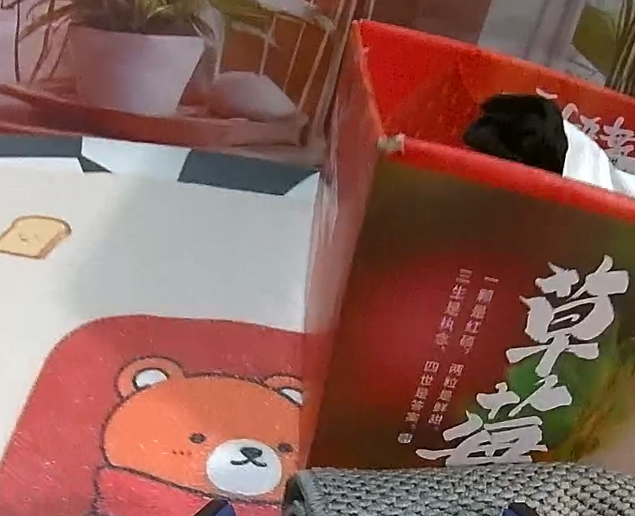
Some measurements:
At which pixel can you see a white crumpled cloth, and how far away, in cm?
[602, 161], 22.3 centimetres
Please report the distance between the lens and pixel [396, 296]. Report lengths in cm. Digits only.
15.0
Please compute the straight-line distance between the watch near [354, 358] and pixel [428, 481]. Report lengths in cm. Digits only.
no watch in this image
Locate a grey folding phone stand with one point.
no grey folding phone stand in view
